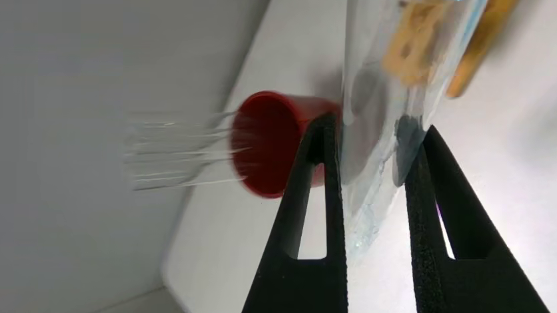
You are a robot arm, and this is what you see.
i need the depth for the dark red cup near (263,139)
Roughly 372 mm.
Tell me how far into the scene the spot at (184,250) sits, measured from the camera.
Roughly 558 mm.
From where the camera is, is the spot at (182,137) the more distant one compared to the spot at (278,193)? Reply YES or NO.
YES.
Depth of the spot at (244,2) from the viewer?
Roughly 429 mm.
